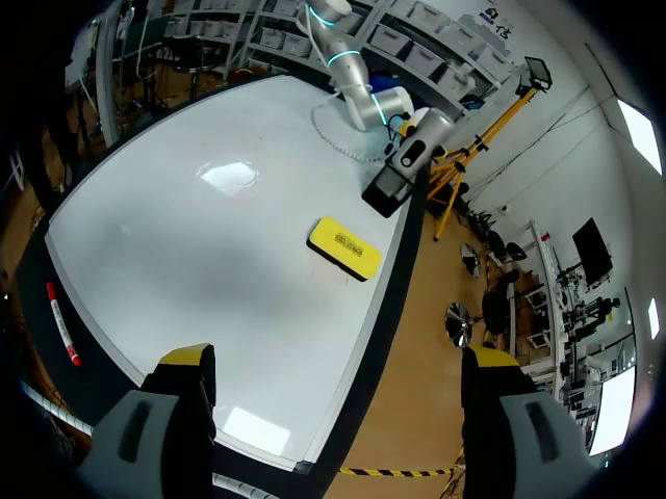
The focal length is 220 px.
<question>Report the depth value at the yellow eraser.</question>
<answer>0.315 metres.</answer>
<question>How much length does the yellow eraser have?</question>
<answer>0.110 metres.</answer>
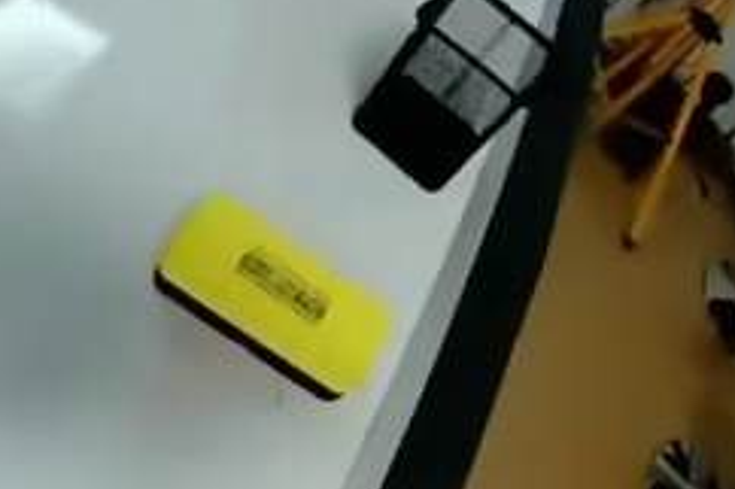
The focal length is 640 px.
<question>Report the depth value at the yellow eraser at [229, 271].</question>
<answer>0.292 metres.</answer>
